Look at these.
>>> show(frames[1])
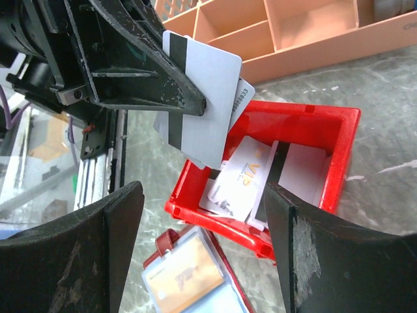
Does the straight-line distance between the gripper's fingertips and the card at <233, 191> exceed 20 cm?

nope

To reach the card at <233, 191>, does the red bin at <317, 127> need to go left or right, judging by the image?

left

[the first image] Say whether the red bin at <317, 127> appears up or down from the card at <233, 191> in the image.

up

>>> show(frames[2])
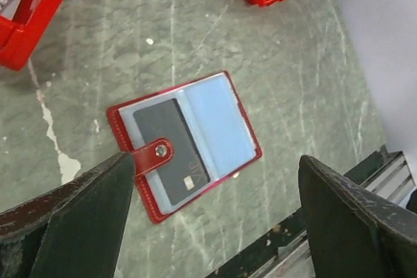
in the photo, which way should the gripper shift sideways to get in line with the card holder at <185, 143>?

left

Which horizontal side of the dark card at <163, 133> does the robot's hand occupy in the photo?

right

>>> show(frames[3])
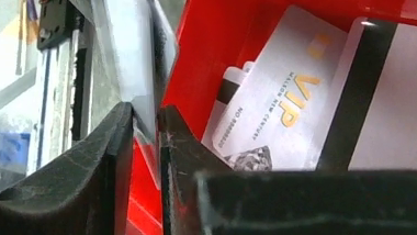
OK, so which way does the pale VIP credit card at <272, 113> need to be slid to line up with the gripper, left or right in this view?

left

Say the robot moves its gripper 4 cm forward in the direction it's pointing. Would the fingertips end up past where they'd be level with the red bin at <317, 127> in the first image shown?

nope

